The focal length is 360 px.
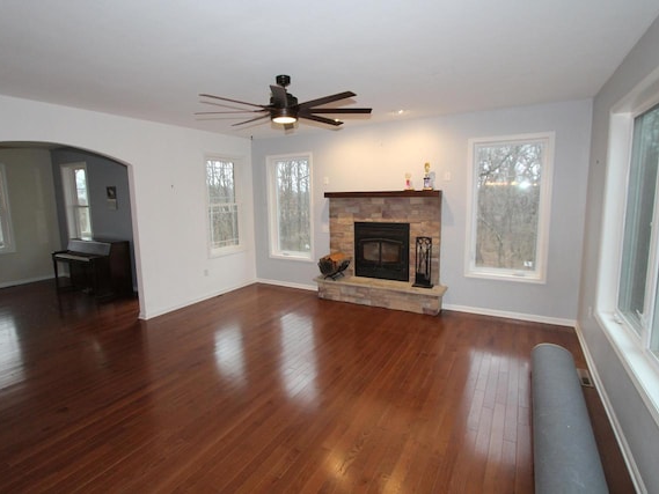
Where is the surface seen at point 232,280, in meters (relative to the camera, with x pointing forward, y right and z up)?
(6.13, -1.67, -0.58)

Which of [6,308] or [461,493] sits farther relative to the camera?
[6,308]

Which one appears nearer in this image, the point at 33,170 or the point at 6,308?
the point at 6,308

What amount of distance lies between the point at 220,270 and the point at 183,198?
4.36 feet

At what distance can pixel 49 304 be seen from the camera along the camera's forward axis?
542 centimetres

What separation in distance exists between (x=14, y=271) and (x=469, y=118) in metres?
8.19

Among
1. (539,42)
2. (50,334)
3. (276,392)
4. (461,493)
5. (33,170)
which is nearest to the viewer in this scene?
(461,493)

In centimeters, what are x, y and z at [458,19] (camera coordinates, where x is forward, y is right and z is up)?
(208, 75, 133)

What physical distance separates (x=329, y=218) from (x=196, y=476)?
406 cm

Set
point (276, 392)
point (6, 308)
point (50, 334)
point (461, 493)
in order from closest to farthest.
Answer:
point (461, 493)
point (276, 392)
point (50, 334)
point (6, 308)

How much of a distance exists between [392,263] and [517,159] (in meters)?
2.07

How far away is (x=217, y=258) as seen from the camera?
5801 millimetres

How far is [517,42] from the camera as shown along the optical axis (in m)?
2.41

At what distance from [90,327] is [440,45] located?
487 centimetres

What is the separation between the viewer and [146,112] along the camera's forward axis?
4185mm

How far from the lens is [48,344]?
3.97 metres

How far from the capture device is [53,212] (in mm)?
7102

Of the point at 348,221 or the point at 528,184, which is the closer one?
the point at 528,184

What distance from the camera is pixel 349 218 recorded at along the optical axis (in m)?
5.42

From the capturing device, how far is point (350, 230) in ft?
17.8

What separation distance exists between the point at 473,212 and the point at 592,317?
1.79m

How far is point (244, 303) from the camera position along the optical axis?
17.6ft

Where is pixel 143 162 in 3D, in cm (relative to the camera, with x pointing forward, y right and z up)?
(460, -241, 110)
